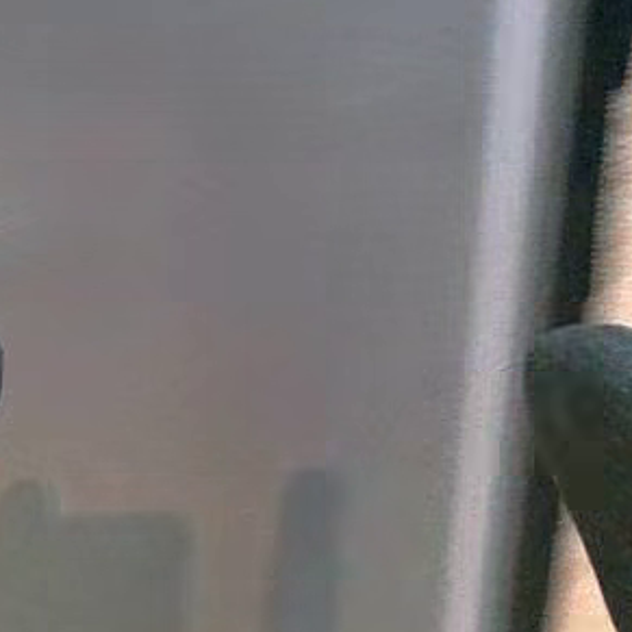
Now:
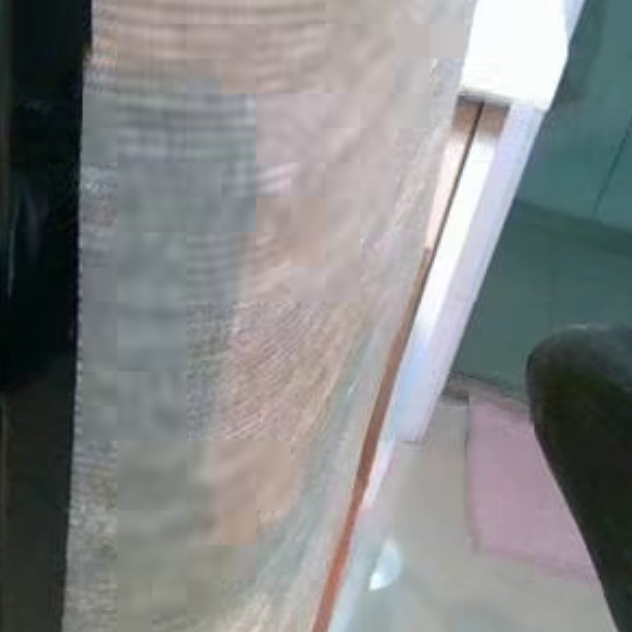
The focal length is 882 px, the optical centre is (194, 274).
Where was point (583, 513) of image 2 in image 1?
on the gripper
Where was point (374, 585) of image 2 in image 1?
out of view
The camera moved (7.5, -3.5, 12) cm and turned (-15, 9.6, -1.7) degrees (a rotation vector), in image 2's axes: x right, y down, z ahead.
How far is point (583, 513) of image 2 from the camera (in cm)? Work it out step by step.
In image 1: it moves with the camera, so can't triangulate
Estimated depth ≈ 9.0 cm
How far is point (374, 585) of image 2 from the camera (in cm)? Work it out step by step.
In image 1: out of view, so can't triangulate
Estimated depth ≈ 101.3 cm
